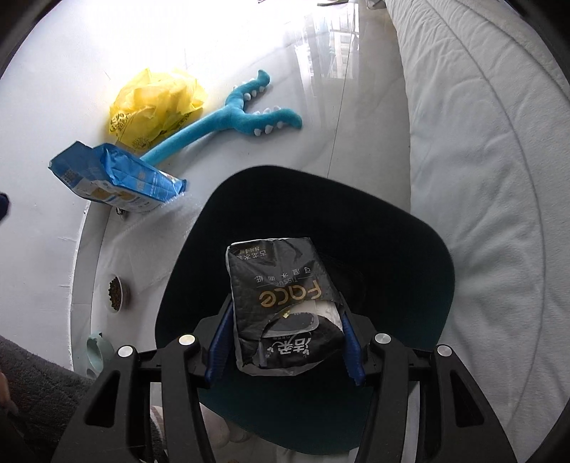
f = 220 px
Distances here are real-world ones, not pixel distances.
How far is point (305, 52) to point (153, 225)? 30.6 inches
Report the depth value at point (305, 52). 22.6 inches
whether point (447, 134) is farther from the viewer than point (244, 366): yes
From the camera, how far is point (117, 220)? 22.2 inches
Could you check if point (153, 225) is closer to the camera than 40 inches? yes
